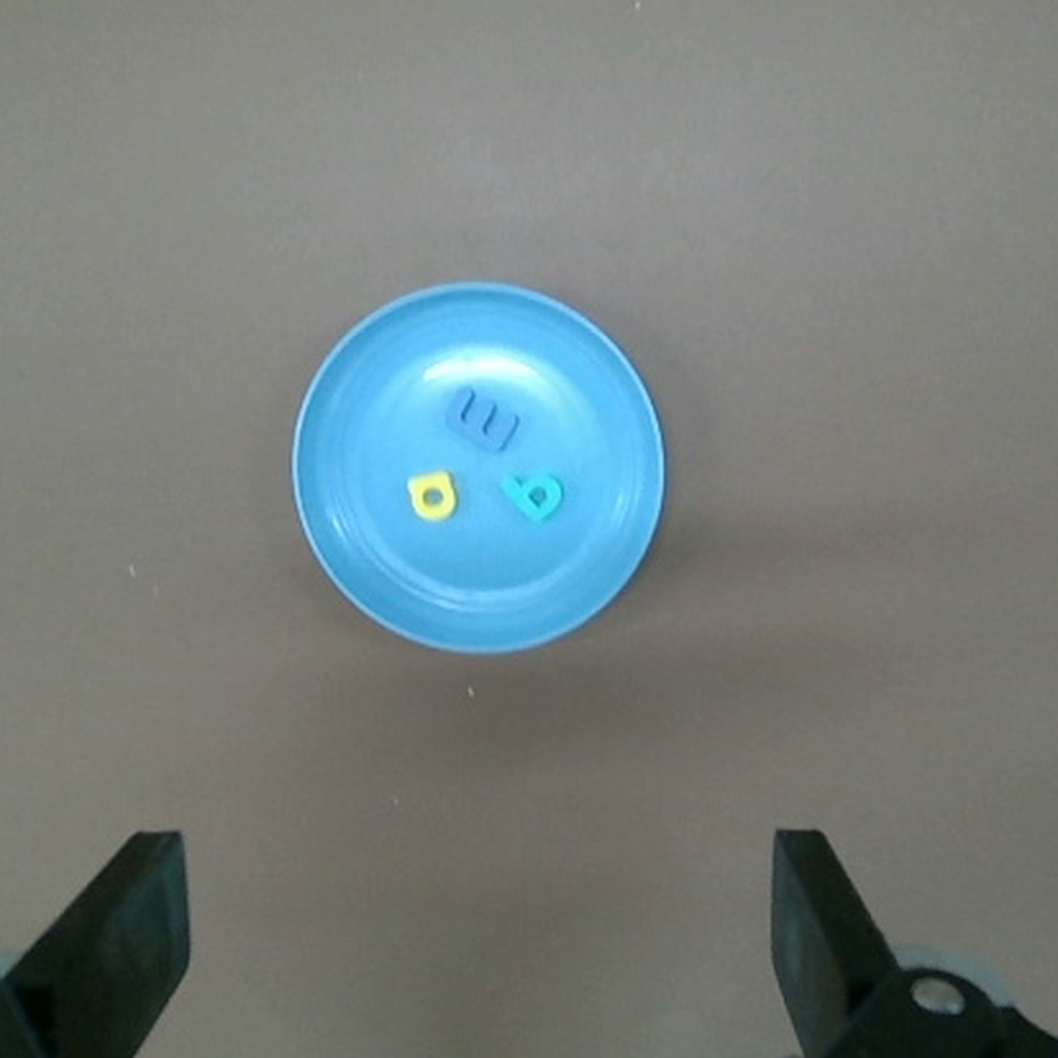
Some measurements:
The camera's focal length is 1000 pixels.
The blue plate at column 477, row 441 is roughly 0.196 metres across.
